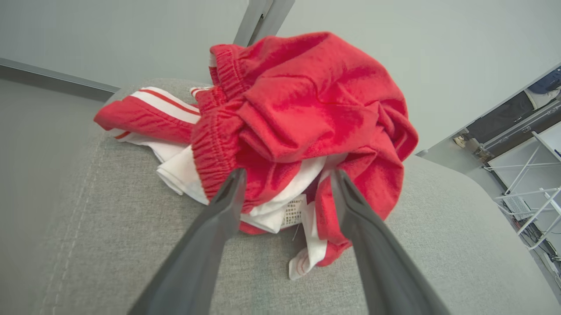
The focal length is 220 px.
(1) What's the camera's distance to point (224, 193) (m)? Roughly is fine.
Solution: 0.09 metres
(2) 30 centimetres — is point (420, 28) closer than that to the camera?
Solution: no
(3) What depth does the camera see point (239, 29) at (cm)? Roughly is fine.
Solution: 47 centimetres
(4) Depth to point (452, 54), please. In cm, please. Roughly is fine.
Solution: 61 centimetres
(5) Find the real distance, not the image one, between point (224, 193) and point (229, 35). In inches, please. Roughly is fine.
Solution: 19 inches
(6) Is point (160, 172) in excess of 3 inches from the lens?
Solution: yes
